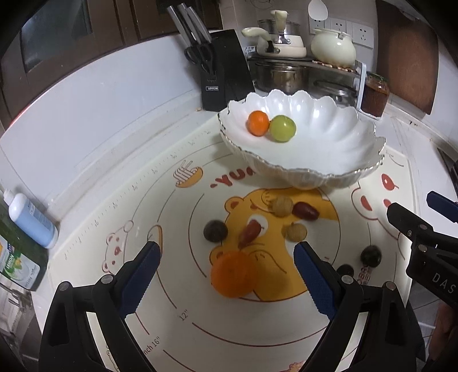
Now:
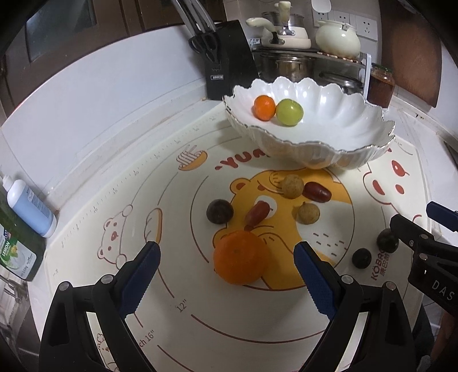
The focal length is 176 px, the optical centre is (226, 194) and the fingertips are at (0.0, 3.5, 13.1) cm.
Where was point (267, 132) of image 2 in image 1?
[259, 158]
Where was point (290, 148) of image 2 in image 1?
[281, 173]
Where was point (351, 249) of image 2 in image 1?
[335, 265]
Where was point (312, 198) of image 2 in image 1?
[300, 217]
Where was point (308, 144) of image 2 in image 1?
[298, 171]
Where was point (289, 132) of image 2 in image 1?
[281, 148]
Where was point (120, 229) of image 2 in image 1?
[123, 244]
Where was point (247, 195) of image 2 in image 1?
[241, 214]
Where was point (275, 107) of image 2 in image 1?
[268, 122]
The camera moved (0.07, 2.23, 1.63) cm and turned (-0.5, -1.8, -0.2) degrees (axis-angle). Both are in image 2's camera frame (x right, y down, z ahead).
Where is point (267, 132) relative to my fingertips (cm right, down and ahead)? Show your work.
In image 1: (259, 158)
Lens distortion: too large to triangulate
Estimated depth ≈ 16.6 cm
Right of the camera ≈ 4.0 cm
Down from the camera ≈ -6.2 cm
From the fingertips = (right, down, depth) - fingertips = (4.0, -6.2, 16.6) - (0.0, 3.5, 13.1) = (4.0, -9.7, 3.5) cm
Is that point where the fingertips would close? no
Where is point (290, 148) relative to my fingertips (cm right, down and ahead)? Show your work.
In image 1: (281, 173)
Lens distortion: too large to triangulate
Estimated depth ≈ 16.8 cm
Right of the camera ≈ 6.5 cm
Down from the camera ≈ -4.7 cm
From the fingertips = (right, down, depth) - fingertips = (6.5, -4.7, 16.8) - (0.0, 3.5, 13.1) = (6.5, -8.2, 3.7) cm
Is that point where the fingertips would close? no
